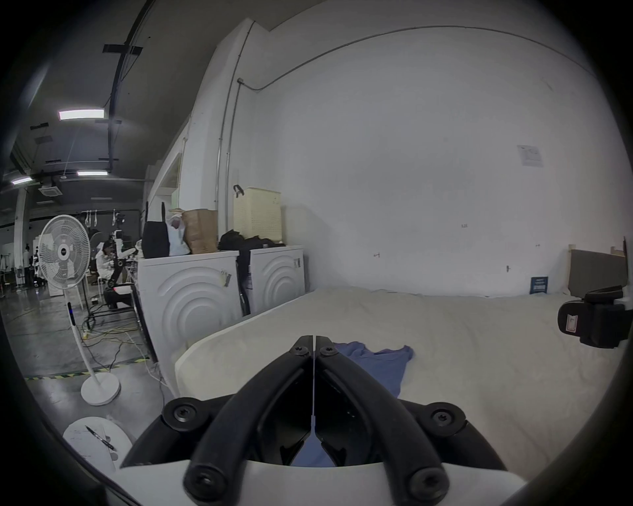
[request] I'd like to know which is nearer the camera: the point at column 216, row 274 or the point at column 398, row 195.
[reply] The point at column 216, row 274.
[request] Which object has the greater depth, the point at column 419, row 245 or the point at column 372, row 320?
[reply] The point at column 419, row 245.
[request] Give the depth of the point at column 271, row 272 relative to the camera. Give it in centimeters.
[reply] 123.9 centimetres.
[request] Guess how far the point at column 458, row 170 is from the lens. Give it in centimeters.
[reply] 95.7 centimetres.
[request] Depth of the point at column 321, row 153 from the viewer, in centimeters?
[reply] 153.4 centimetres.
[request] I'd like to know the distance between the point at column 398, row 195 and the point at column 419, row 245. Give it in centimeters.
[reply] 39.1 centimetres.
